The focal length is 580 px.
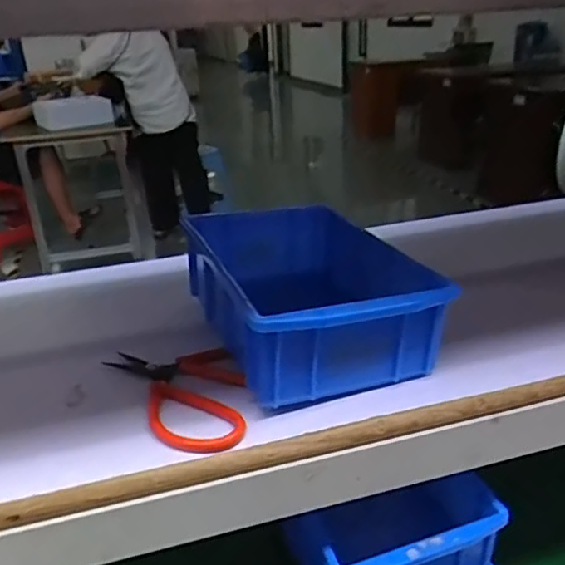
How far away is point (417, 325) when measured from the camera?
13.81 inches

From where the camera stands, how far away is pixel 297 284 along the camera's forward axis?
505 mm

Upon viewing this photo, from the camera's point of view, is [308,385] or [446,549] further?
[446,549]

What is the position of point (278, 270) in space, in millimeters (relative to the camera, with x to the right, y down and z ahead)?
(-3, -10, 502)

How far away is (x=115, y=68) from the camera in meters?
2.68

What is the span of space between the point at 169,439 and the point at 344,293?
0.20 metres

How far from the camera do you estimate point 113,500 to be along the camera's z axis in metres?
0.31

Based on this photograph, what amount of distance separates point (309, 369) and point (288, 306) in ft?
0.58

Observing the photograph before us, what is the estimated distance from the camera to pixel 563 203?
0.68 metres

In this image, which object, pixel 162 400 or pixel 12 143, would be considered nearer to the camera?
pixel 162 400

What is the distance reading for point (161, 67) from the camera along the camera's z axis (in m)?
2.72

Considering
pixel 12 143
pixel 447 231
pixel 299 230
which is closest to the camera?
pixel 299 230

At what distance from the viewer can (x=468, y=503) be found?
441 mm

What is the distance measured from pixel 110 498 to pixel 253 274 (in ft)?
0.79

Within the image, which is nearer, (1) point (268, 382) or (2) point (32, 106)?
(1) point (268, 382)

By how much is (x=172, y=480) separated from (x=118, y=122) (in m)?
2.52

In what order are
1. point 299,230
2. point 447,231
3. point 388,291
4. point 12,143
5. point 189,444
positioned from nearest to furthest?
1. point 189,444
2. point 388,291
3. point 299,230
4. point 447,231
5. point 12,143

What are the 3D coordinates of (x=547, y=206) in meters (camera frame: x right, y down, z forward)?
(0.306, -0.088, 0.672)

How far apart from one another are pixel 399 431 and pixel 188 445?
0.407 feet

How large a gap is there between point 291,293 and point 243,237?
0.06 m

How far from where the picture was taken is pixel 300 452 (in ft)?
1.09

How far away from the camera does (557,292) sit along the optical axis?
48.2 centimetres

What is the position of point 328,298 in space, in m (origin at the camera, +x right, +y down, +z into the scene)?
(0.039, 0.014, 0.497)
